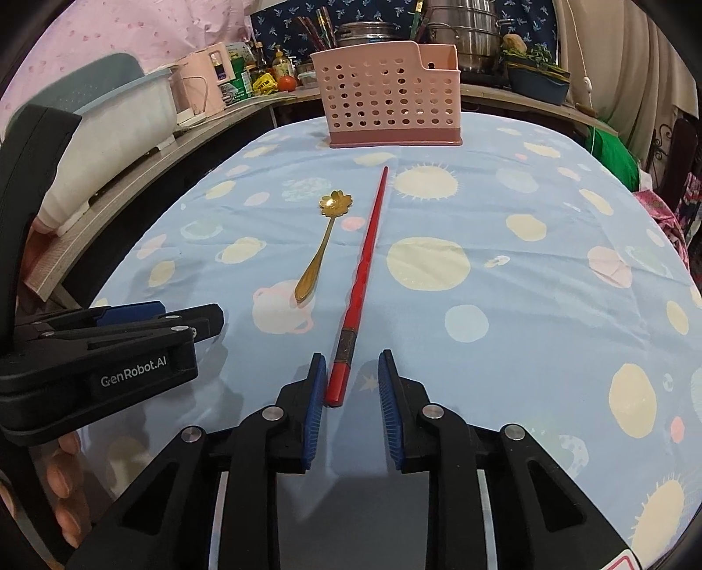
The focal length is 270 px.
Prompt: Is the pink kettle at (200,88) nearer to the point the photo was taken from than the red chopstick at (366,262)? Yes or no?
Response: no

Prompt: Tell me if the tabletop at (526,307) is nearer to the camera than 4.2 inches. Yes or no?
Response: no

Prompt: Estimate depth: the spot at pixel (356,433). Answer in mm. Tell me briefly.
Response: Measured from the camera, the spot at pixel (356,433) is 108 millimeters away.

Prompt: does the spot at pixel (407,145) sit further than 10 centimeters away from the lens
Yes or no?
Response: yes

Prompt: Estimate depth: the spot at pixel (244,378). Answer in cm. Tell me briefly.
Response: In camera coordinates, the spot at pixel (244,378) has a depth of 13.4 centimeters.

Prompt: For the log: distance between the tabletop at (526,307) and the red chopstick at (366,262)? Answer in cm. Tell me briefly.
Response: The estimated distance from the red chopstick at (366,262) to the tabletop at (526,307) is 10.3 centimeters.

